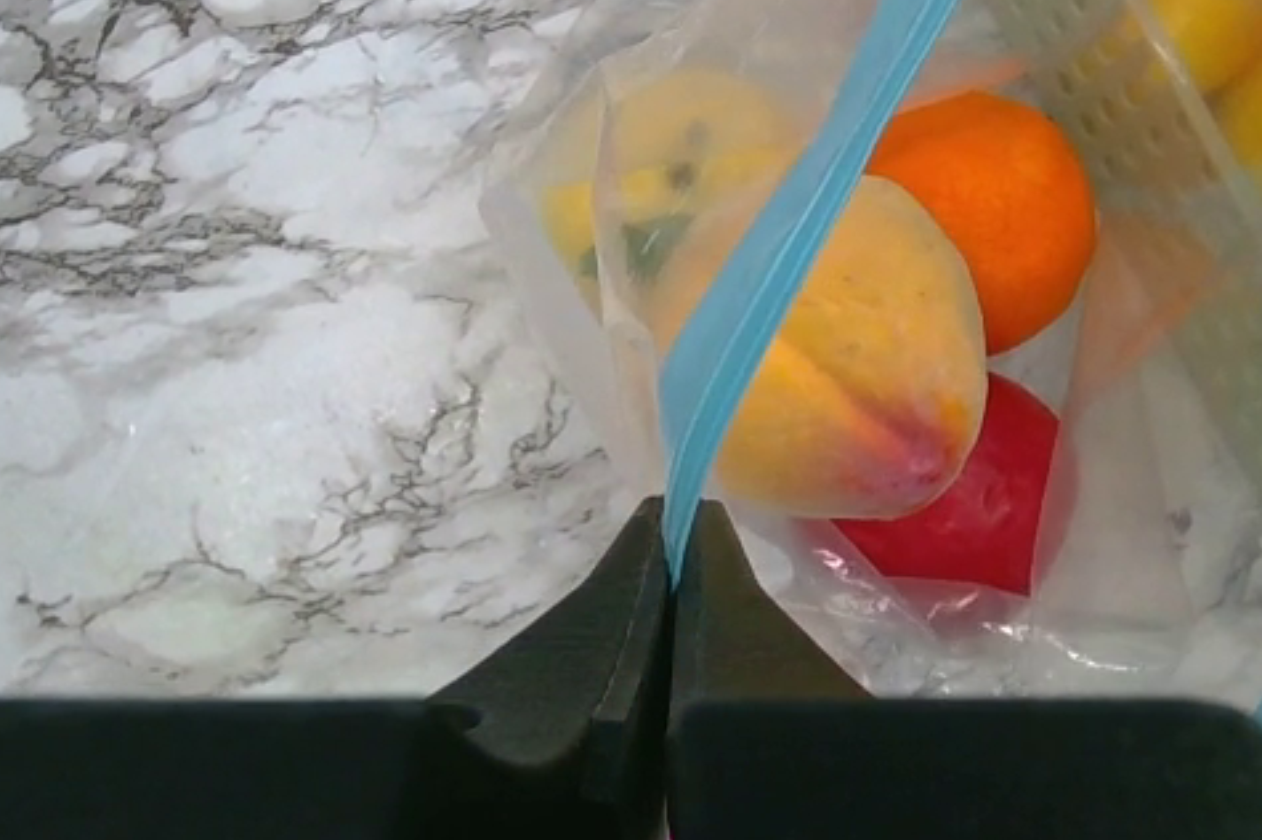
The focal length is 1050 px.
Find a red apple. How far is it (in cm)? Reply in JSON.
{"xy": [973, 535], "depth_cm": 27.8}
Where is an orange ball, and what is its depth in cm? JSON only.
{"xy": [992, 166], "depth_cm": 26.2}
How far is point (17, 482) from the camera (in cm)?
30.9
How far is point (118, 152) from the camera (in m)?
0.32
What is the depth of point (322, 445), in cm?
31.8
